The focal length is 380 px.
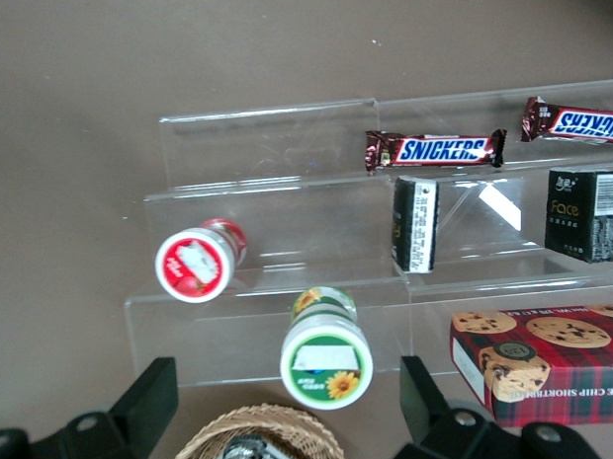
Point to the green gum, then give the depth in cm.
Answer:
(326, 359), 22.3 cm

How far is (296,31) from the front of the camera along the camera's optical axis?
413 mm

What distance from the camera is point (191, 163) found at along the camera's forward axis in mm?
438

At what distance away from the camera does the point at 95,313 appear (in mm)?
468

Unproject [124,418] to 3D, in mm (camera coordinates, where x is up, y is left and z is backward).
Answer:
(-52, 50, -105)

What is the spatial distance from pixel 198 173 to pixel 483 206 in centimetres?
32.9

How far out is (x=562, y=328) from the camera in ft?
0.85

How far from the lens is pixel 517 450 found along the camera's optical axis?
0.09 m

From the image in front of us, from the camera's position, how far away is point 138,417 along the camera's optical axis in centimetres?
11.0

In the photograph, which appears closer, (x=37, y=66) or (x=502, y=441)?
(x=502, y=441)

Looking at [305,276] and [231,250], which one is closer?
[231,250]

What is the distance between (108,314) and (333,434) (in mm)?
321

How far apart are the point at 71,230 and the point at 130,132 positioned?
0.449 ft

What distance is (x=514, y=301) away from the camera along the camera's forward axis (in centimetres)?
31.2

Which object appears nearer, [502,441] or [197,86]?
[502,441]

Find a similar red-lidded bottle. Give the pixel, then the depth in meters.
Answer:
(196,266), 0.280 meters

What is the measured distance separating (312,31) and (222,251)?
27.7 centimetres

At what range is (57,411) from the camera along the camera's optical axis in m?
0.49

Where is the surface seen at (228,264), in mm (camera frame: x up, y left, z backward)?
(-25, 57, -282)
